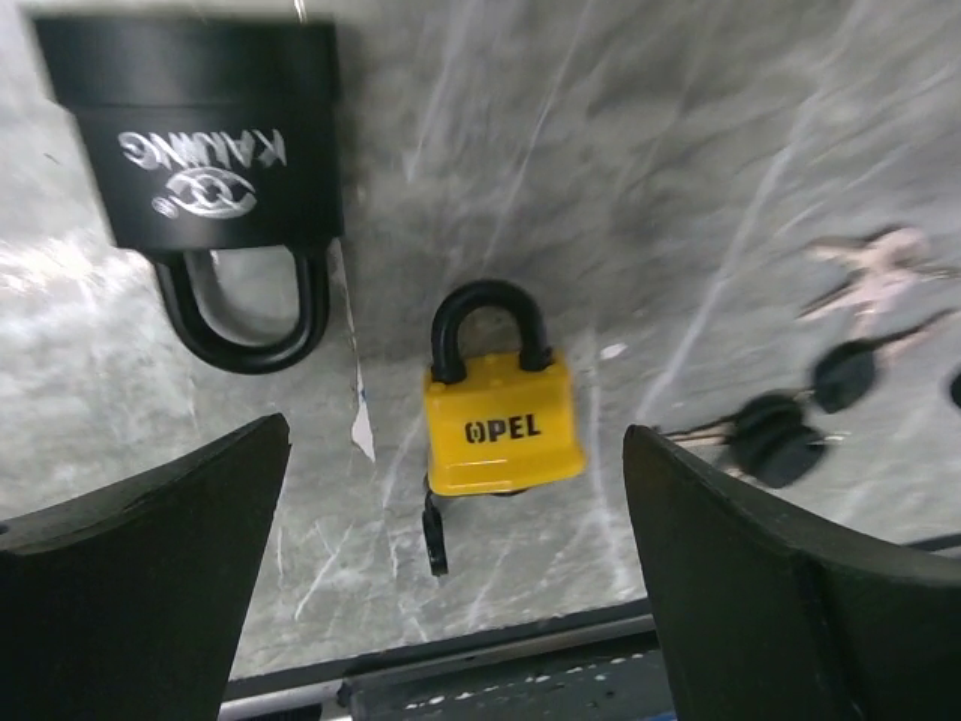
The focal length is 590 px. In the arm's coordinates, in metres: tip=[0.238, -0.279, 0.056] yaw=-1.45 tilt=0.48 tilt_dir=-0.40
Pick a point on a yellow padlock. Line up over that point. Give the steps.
Yellow padlock: pixel (502, 424)
Where the gripper would land: (437, 387)
Error right in the picture: about 0.017 m
Error up in the picture: about -0.010 m
Picture right, in the arm's axes = (cos(yaw), sin(yaw)) = (cos(-1.45), sin(-1.45)) = (0.121, -0.993)
Picture up, in the arm's axes = (-sin(yaw), cos(yaw)) = (0.993, 0.121)
Move = error right * picture right + error up * picture up = 0.017 * (0.121, -0.993) + (-0.010) * (0.993, 0.121) = (-0.008, -0.018) m
Target = tip + move = (0.238, -0.279) + (-0.008, -0.018) = (0.230, -0.297) m
Distance to move = sqrt((-0.008)^2 + (-0.018)^2) = 0.01970 m
Already lined up (within 0.02 m)? 0.01970 < 0.02, so yes
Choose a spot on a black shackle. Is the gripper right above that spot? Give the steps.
Black shackle: pixel (482, 293)
Where the gripper would land: (437, 387)
Error right in the picture: about 0.014 m
Error up in the picture: about 0.025 m
Picture right, in the arm's axes = (cos(yaw), sin(yaw)) = (cos(-1.45), sin(-1.45)) = (0.121, -0.993)
Picture up, in the arm's axes = (-sin(yaw), cos(yaw)) = (0.993, 0.121)
Move = error right * picture right + error up * picture up = 0.014 * (0.121, -0.993) + 0.025 * (0.993, 0.121) = (0.027, -0.011) m
Target = tip + move = (0.238, -0.279) + (0.027, -0.011) = (0.265, -0.290) m
Distance to move = sqrt(0.027^2 + (-0.011)^2) = 0.029 m
Lined up (within 0.02 m)? 0.029 >= 0.02, so no
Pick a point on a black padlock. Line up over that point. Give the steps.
Black padlock: pixel (204, 116)
Where the gripper would land: (437, 387)
Error right in the picture: about -0.048 m
Error up in the picture: about 0.074 m
Picture right, in the arm's axes = (cos(yaw), sin(yaw)) = (cos(-1.45), sin(-1.45)) = (0.121, -0.993)
Picture up, in the arm's axes = (-sin(yaw), cos(yaw)) = (0.993, 0.121)
Move = error right * picture right + error up * picture up = -0.048 * (0.121, -0.993) + 0.074 * (0.993, 0.121) = (0.068, 0.057) m
Target = tip + move = (0.238, -0.279) + (0.068, 0.057) = (0.306, -0.222) m
Distance to move = sqrt(0.068^2 + 0.057^2) = 0.089 m
Already lined up (within 0.02 m)? 0.089 >= 0.02, so no
